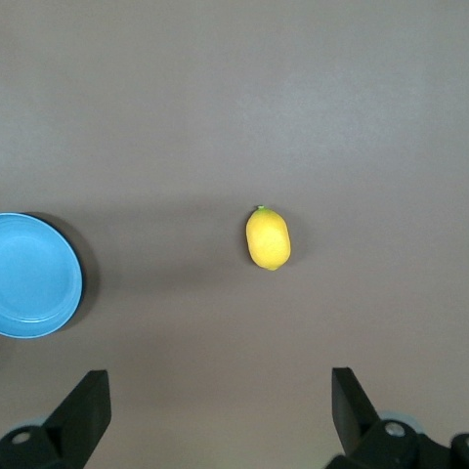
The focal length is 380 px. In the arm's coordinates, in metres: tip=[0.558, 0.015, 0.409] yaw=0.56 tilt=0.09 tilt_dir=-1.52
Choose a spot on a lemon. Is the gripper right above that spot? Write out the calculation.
Lemon: at (267, 229)
Spot straight below the gripper: (247, 227)
Gap right in the picture ≈ 0.027 m
Gap up in the picture ≈ 0.000 m
Picture right, in the arm's axes = (cos(yaw), sin(yaw)) = (cos(0.56), sin(0.56)) = (0.847, 0.531)
Picture up, in the arm's axes = (-sin(yaw), cos(yaw)) = (-0.531, 0.847)
Move = gap right * picture right + gap up * picture up = 0.027 * (0.847, 0.531) + 0.000 * (-0.531, 0.847) = (0.023, 0.014) m
Goal = tip + move = (0.558, 0.015) + (0.023, 0.014) = (0.581, 0.029) m
Length of the move = sqrt(0.023^2 + 0.014^2) = 0.027 m
Lined up (within 0.02 m)? 0.027 >= 0.02, so no
